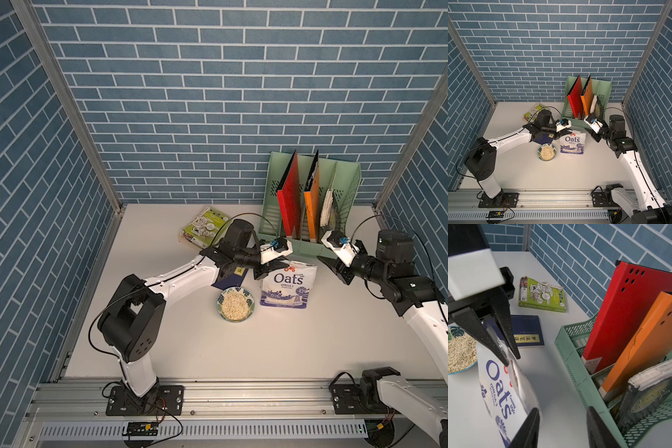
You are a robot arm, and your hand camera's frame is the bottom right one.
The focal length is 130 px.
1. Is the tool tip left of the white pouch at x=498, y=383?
nope
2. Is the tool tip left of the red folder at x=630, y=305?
yep
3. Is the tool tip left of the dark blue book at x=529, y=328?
nope
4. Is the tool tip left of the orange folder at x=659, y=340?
yep
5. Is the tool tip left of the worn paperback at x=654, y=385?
yep
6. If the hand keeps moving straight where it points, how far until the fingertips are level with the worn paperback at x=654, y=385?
4.5 in
